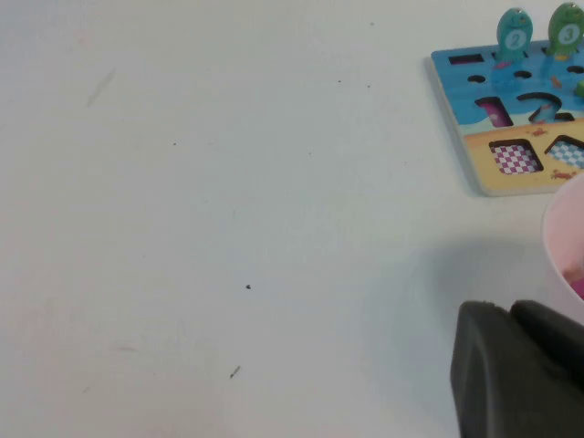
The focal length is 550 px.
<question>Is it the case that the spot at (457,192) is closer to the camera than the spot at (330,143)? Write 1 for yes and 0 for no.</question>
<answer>1</answer>
